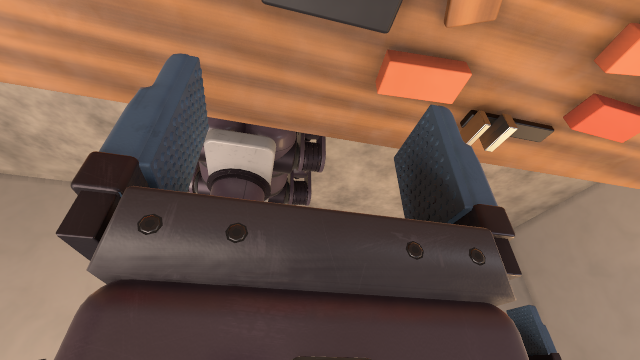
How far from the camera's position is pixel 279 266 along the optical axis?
0.060 m

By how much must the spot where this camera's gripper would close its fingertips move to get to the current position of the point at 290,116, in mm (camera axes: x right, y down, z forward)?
(-41, -64, 282)

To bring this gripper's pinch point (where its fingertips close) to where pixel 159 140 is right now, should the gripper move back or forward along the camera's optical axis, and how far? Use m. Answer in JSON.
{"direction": "back", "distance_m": 0.048}

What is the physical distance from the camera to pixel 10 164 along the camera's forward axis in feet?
5.819

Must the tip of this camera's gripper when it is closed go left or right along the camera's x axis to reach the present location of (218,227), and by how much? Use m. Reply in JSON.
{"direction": "left", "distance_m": 0.020}

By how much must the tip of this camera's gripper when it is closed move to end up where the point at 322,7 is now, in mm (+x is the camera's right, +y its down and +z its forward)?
(5, -133, 135)

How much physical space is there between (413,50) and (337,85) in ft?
0.324

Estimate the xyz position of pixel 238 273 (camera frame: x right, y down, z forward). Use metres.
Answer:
(-0.017, 0.019, 0.057)

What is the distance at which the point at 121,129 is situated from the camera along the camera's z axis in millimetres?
78

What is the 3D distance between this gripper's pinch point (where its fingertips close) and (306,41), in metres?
0.230

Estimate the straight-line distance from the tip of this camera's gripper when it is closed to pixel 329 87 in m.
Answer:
0.259

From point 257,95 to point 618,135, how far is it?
516 millimetres

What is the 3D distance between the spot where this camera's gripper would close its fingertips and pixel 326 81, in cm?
25.3

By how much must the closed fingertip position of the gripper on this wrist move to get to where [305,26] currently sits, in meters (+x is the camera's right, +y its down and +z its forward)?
(-0.013, -0.138, 0.177)

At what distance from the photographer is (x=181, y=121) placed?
3.65 inches

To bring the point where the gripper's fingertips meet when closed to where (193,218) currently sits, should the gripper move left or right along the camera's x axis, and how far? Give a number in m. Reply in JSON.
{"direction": "left", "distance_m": 0.025}

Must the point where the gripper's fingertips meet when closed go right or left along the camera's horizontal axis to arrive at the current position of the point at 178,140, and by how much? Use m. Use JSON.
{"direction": "left", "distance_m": 0.045}

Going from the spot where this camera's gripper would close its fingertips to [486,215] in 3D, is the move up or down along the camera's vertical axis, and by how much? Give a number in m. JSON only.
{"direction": "down", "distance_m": 0.040}

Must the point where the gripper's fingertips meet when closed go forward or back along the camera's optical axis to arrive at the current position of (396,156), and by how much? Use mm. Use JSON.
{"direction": "forward", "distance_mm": 18}

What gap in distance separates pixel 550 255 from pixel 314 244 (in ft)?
9.064
